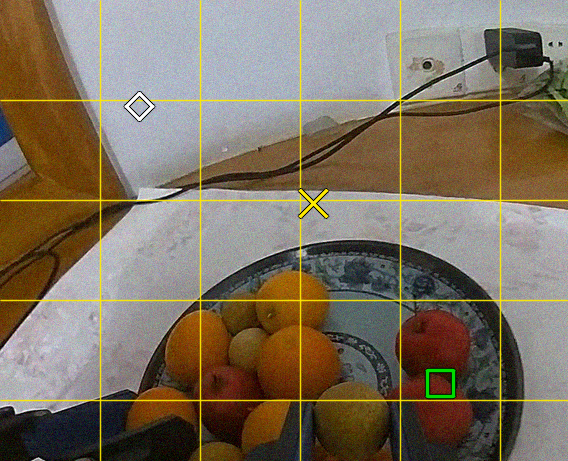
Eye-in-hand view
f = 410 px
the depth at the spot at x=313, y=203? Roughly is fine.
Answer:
Estimated at 322 millimetres.
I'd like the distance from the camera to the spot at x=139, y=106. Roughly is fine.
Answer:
421 millimetres from the camera.
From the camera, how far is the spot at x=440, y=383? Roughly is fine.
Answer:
Approximately 122 millimetres.
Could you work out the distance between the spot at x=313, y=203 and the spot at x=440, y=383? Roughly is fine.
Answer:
About 215 millimetres apart.
